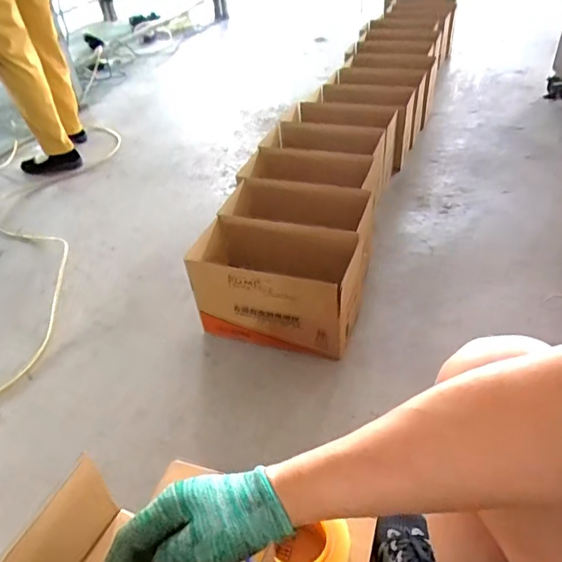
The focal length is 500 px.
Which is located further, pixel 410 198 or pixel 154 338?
pixel 410 198

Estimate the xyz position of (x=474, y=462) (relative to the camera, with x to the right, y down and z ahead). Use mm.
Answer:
(132, 124, 339)

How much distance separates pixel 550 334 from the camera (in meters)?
1.14

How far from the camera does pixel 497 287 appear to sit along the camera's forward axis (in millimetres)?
1193

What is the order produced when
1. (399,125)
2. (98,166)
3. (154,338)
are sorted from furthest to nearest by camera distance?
(98,166) → (399,125) → (154,338)

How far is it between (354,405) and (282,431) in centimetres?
15.5

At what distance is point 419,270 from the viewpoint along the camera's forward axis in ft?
4.23

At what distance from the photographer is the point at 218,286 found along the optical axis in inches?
41.51

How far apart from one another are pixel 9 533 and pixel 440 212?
1.30m

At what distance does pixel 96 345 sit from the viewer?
1.20 metres

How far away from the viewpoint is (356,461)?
37.2cm

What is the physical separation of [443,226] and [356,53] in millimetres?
759

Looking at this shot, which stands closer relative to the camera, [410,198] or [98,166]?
[410,198]

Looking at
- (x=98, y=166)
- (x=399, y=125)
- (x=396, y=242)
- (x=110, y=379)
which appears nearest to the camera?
(x=110, y=379)

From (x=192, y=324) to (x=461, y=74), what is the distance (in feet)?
5.95

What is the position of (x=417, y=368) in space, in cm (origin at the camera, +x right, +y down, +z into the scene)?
(29.7, 19.1, 108.2)

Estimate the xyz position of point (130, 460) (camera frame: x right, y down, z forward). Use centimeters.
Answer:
(-30.0, 35.9, 99.4)

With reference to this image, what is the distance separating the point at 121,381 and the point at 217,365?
21.4 centimetres

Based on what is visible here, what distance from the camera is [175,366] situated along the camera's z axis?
115.6 cm

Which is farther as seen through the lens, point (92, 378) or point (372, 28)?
point (372, 28)

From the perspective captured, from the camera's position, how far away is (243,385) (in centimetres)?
107.9

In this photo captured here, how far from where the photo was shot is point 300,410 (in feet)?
3.37
